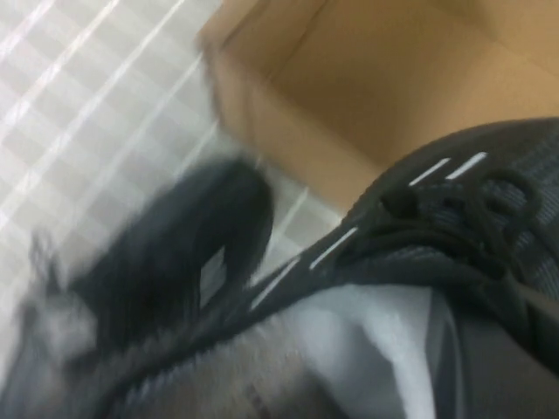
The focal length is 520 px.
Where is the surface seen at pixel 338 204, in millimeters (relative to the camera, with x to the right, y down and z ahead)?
(54, -9, 430)

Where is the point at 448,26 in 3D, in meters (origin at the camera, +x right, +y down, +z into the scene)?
(0.162, -0.174, 0.487)

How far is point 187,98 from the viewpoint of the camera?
19.48 inches

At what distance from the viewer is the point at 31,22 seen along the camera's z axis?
529 mm

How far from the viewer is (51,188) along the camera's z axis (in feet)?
1.562

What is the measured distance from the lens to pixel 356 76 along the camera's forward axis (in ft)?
1.561

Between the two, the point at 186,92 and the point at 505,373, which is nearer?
the point at 505,373

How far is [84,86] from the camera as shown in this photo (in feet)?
1.656

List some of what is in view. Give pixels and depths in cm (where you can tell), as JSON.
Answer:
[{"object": "floor sneaker", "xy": [174, 253]}, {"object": "open box", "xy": [367, 79], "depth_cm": 47.4}, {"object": "held sneaker", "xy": [437, 218]}]

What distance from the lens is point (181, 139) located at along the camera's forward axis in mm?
483

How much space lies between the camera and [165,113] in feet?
1.613

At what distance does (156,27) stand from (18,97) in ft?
0.485

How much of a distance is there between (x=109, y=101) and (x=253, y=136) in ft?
0.506

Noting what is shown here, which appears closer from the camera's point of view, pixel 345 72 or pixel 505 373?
pixel 505 373

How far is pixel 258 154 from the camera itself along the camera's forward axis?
465mm

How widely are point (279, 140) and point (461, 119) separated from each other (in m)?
0.170

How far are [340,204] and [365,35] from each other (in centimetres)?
17.1

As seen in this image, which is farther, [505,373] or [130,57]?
[130,57]
